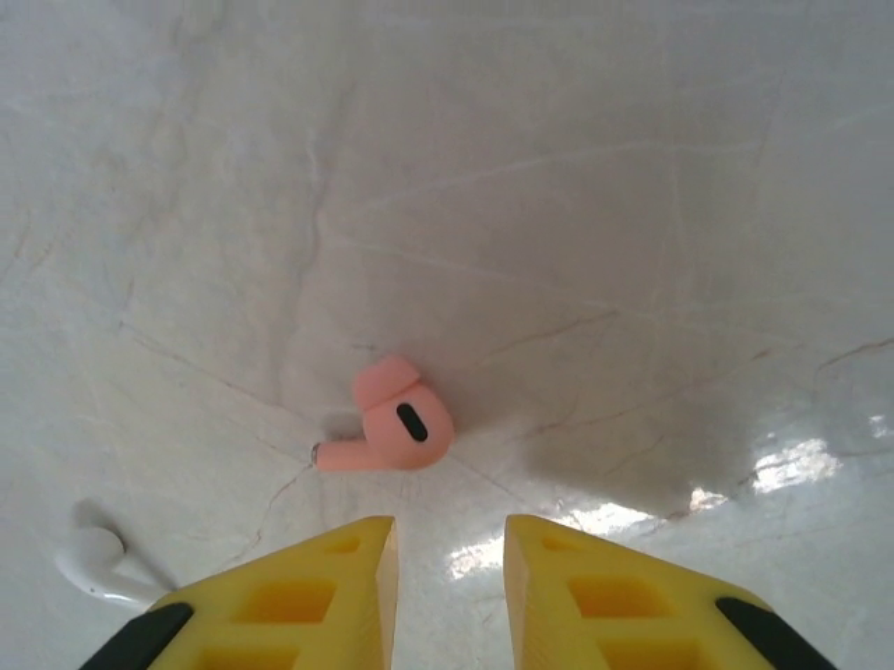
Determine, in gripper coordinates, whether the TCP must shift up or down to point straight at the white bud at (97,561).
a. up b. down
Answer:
b
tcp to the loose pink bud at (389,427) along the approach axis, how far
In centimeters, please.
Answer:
1.4 cm
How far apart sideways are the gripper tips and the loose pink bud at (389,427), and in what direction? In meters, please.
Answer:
0.011 m left
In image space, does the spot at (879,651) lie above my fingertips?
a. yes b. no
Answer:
b
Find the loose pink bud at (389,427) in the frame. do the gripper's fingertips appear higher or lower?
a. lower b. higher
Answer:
a
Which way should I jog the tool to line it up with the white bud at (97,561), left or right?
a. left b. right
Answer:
a
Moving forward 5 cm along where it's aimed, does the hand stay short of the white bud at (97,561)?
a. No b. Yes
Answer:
a
